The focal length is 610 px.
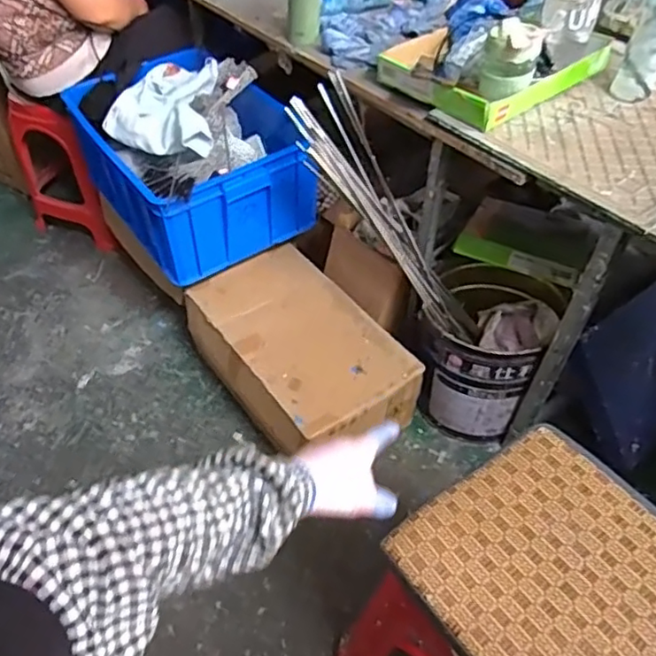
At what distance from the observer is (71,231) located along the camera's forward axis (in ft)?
6.096

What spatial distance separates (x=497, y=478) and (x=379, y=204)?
62.7 cm

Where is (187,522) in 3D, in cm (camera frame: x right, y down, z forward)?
(-10.3, 14.1, 42.3)

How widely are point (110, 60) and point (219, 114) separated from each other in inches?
17.14

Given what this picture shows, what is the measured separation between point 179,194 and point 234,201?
0.132 metres

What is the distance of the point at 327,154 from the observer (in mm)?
1162

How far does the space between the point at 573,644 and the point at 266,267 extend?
3.461ft

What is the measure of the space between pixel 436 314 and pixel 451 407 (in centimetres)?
22.2

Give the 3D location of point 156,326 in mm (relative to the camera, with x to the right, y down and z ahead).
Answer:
(-471, -4, 1606)

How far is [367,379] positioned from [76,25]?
3.435 feet

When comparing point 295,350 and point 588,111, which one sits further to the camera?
point 295,350

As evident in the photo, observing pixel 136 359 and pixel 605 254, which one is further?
pixel 136 359

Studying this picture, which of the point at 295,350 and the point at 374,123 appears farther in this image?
the point at 374,123

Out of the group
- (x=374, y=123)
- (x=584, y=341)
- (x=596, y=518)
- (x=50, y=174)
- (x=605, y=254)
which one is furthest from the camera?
(x=50, y=174)

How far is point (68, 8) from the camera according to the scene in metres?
1.329

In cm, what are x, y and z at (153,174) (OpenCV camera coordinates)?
(-35.5, -30.9, 120.5)

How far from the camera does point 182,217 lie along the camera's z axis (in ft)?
3.960

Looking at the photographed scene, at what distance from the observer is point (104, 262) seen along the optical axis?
5.800 feet

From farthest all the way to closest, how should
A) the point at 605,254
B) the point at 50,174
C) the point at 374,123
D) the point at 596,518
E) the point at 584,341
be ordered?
the point at 50,174
the point at 374,123
the point at 584,341
the point at 605,254
the point at 596,518

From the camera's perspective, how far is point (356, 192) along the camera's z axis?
3.900ft

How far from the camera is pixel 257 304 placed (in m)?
1.407

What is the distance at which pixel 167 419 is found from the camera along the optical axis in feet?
4.683

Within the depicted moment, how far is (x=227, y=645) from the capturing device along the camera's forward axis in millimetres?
1096
